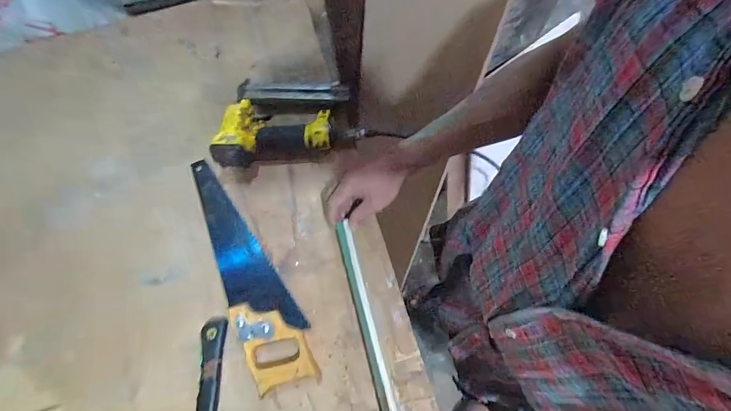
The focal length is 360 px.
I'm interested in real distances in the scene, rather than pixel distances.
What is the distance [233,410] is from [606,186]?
0.54 meters

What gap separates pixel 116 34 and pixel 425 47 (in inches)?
25.97

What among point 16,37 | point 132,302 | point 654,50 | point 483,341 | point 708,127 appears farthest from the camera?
point 16,37

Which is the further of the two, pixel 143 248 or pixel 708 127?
pixel 143 248

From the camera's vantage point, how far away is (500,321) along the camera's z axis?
1.095 ft

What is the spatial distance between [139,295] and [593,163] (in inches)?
26.00

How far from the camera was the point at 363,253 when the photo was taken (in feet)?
1.83

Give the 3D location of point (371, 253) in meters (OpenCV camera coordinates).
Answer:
(0.010, 0.074, 0.556)

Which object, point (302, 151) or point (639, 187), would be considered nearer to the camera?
point (639, 187)

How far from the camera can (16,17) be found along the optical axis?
1.22m

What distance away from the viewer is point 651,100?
182mm

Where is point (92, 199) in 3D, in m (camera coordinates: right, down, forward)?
(-0.452, -0.010, 0.589)

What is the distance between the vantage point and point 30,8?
126.2 centimetres

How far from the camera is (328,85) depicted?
0.65 metres

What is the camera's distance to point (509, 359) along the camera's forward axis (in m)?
0.35

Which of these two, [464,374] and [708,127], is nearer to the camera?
[708,127]

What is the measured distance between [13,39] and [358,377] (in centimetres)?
161.0

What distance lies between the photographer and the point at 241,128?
2.038 ft

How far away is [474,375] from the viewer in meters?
0.51

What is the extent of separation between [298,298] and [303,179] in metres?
0.20

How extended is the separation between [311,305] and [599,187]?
0.44 meters

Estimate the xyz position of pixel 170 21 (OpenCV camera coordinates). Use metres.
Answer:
(-0.407, -0.385, 0.745)

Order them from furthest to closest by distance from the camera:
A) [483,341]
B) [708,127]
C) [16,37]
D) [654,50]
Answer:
1. [16,37]
2. [483,341]
3. [654,50]
4. [708,127]
